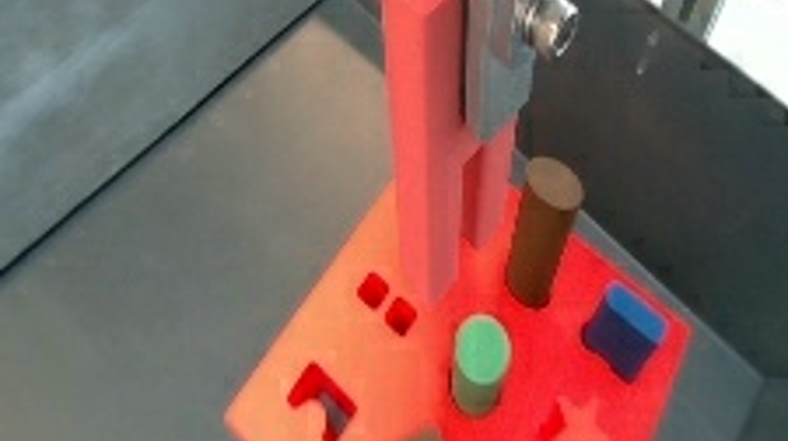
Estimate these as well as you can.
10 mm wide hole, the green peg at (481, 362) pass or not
Nope.
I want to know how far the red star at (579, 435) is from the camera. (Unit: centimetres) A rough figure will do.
Around 31 cm.
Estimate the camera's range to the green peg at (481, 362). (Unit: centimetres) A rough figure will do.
About 32 cm from the camera.
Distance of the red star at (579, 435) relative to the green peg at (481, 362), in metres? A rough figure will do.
Roughly 0.06 m.
